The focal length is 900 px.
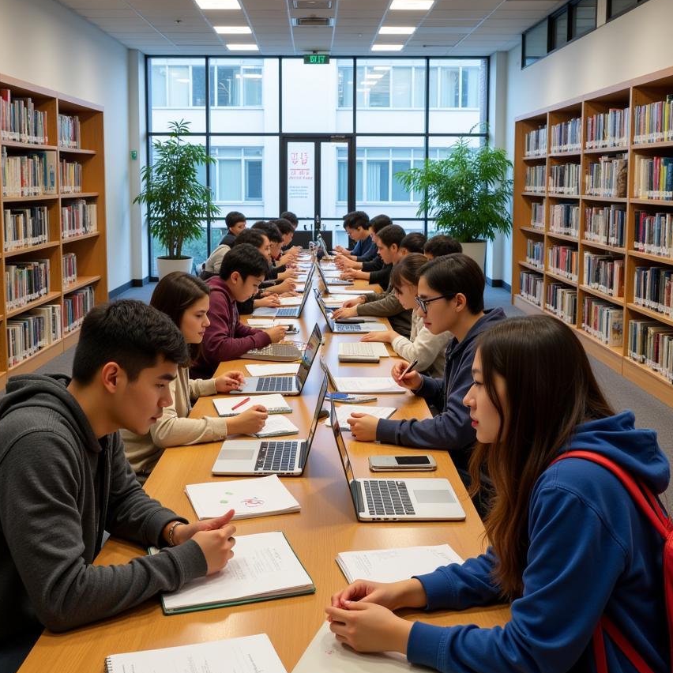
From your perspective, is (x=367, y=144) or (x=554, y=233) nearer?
(x=554, y=233)

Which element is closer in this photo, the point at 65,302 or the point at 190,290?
the point at 190,290

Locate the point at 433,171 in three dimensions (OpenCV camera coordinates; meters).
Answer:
(1.18, -2.01, 11.07)

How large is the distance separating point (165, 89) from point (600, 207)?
280 inches

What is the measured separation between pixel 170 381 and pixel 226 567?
1.27ft

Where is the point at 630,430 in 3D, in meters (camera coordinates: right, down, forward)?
(0.45, 0.14, 1.40)

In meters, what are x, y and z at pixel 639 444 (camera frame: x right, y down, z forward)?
(0.46, 0.16, 1.38)

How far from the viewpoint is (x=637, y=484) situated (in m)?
1.34

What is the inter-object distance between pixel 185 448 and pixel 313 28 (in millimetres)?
8449

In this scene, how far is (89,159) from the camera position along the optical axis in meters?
8.87

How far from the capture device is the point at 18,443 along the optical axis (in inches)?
60.1

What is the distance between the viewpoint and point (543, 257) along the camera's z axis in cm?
927

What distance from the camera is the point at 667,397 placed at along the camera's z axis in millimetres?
5836

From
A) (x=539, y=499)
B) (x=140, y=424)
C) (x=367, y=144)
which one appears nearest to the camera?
(x=539, y=499)

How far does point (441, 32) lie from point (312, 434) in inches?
354

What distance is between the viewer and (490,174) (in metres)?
10.8

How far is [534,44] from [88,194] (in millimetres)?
5480

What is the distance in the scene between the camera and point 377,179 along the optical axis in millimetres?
12941

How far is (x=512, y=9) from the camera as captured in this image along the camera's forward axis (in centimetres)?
916

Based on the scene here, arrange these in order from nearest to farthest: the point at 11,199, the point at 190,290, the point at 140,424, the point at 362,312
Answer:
the point at 140,424, the point at 190,290, the point at 362,312, the point at 11,199

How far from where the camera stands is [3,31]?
727 cm

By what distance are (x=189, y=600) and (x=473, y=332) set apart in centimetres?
153

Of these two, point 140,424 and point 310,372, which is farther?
point 310,372
